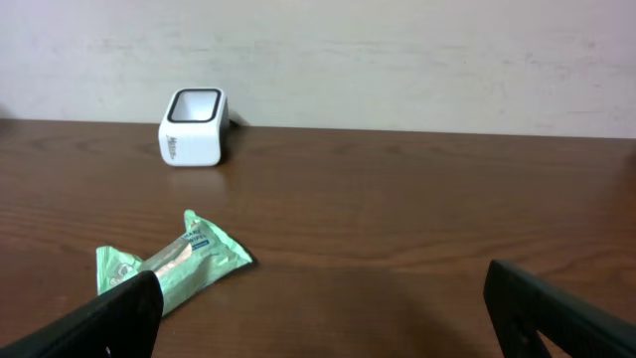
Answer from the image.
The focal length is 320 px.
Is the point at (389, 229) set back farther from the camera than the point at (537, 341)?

Yes.

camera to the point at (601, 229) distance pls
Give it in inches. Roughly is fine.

14

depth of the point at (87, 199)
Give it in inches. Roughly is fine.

16

